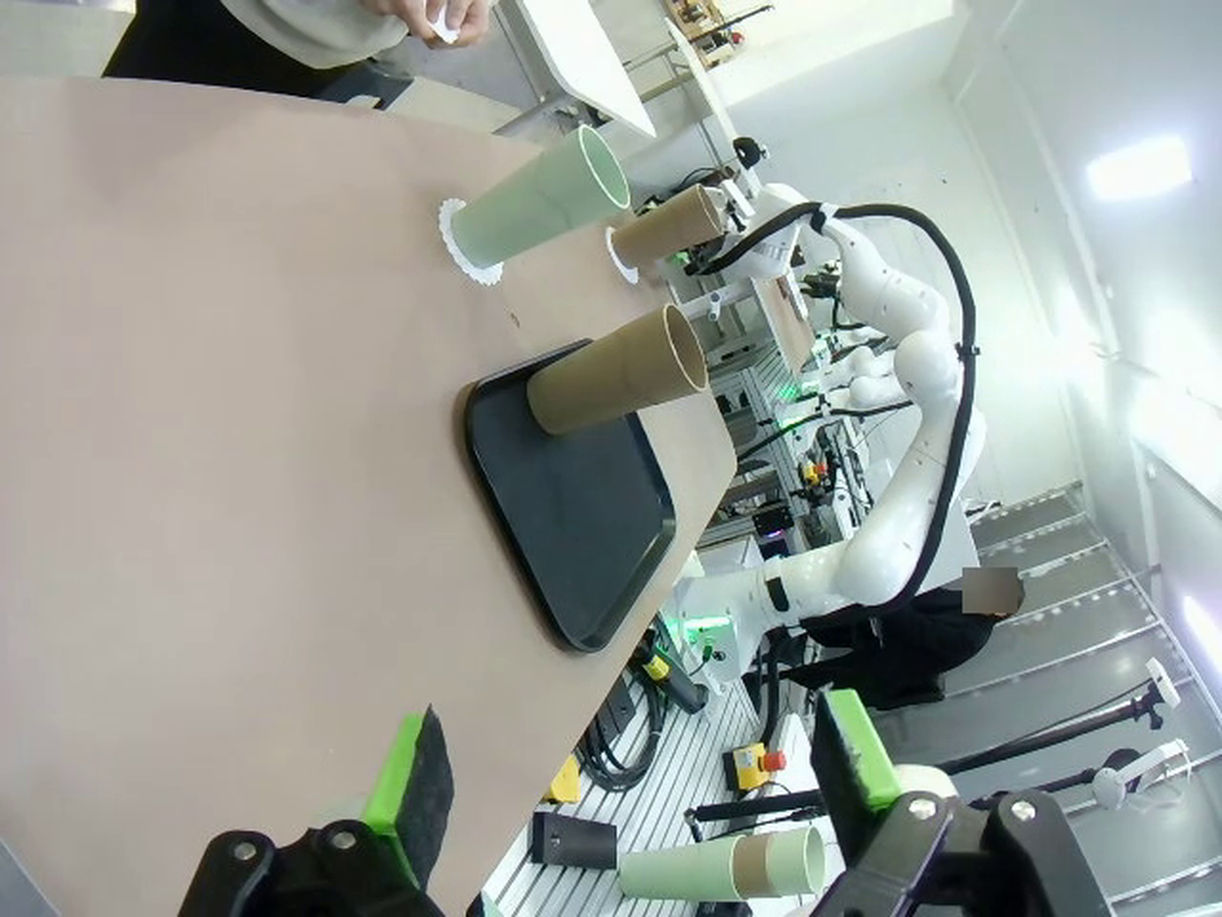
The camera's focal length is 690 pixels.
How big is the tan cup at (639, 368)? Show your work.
Actual size ≈ 17.3 cm
Edges: (535, 417), (698, 341)
Size in the image = √((698 − 535)² + (417 − 341)²) = 180 px
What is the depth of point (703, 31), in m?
3.84
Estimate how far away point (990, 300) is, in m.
4.82
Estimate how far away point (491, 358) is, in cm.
63.0
